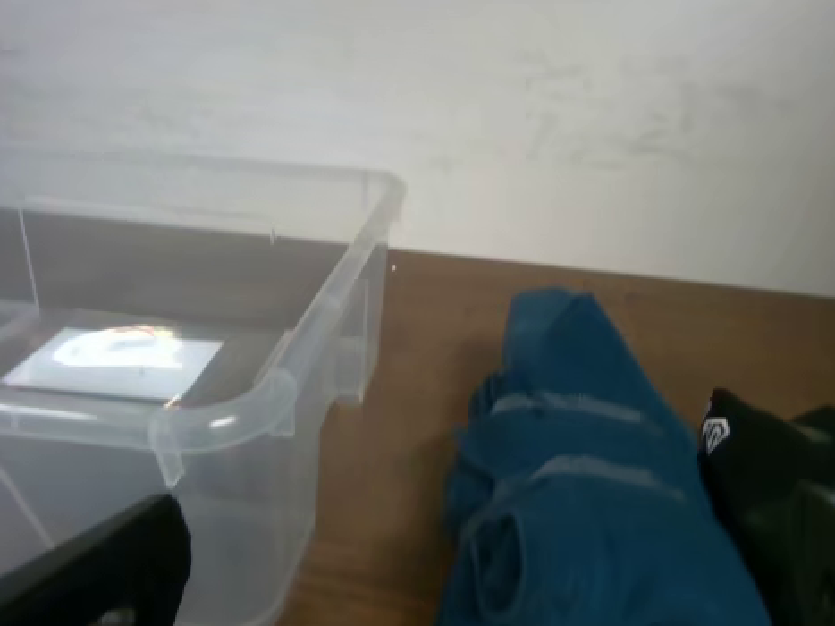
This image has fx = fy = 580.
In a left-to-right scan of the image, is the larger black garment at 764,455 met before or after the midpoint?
After.
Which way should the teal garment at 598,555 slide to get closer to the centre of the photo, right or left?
Left.
